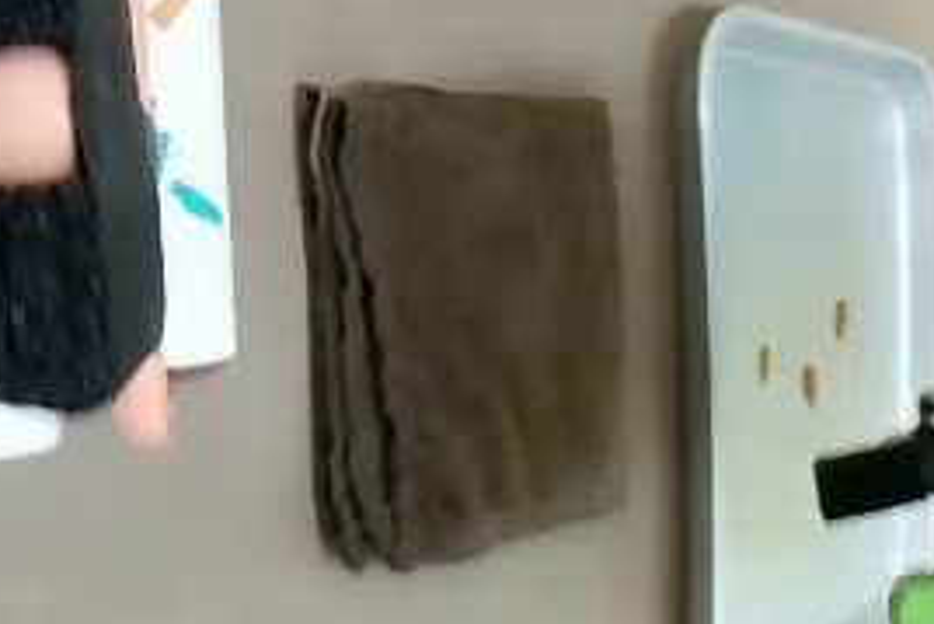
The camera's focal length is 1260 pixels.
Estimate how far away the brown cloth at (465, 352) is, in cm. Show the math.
Real size ≈ 16.5 cm
Endpoints: (452, 94), (476, 553)
Size in pixels = sqrt((476 - 452)^2 + (553 - 94)^2) = 460 px
Depth = focal length * real size / size in pixels = 1260 * 16.5 / 460 = 45.2 cm
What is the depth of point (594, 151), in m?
0.489
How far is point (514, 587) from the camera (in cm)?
48.4
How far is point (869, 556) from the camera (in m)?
0.723
